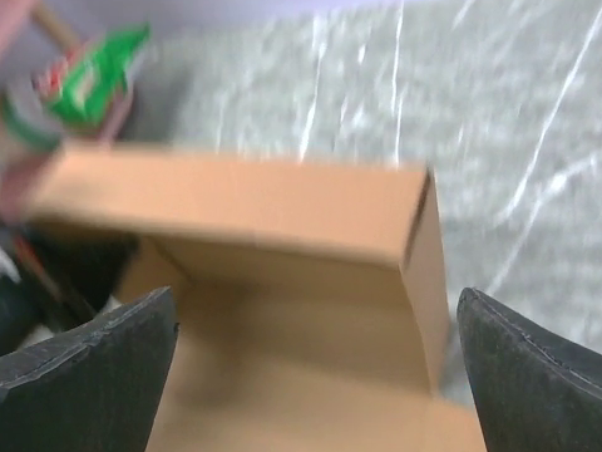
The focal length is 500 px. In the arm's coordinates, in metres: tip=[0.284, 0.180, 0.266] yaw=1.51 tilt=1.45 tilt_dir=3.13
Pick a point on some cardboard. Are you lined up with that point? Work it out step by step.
Cardboard: at (305, 430)
Spot straight below the gripper: (462, 445)
Gap right in the picture ≈ -0.121 m
Gap up in the picture ≈ 0.018 m
Picture right, in the arm's axes = (cos(yaw), sin(yaw)) = (cos(1.51), sin(1.51)) = (0.061, 0.998)
Picture up, in the arm's axes = (-sin(yaw), cos(yaw)) = (-0.998, 0.061)
Move = gap right · picture right + gap up · picture up = -0.121 · (0.061, 0.998) + 0.018 · (-0.998, 0.061) = (-0.025, -0.120) m
New position = tip + move = (0.284, 0.180) + (-0.025, -0.120) = (0.259, 0.060) m
Length of the move = √((-0.025)² + (-0.120)²) = 0.123 m
Lined up (within 0.02 m)? 0.123 ≥ 0.02, so no
